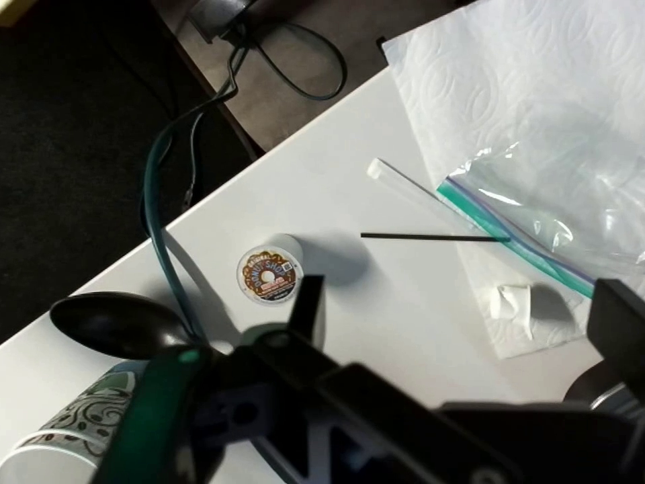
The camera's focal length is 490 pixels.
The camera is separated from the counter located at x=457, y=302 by 40 centimeters.
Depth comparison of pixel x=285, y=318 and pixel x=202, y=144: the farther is pixel x=202, y=144.
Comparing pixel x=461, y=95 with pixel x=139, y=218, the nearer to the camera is pixel x=461, y=95.
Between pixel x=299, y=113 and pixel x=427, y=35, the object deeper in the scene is pixel x=299, y=113.
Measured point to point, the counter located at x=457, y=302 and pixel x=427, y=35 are 21 centimeters apart.
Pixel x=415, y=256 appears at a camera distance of 40 centimeters.
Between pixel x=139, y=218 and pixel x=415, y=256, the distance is 112 centimeters.
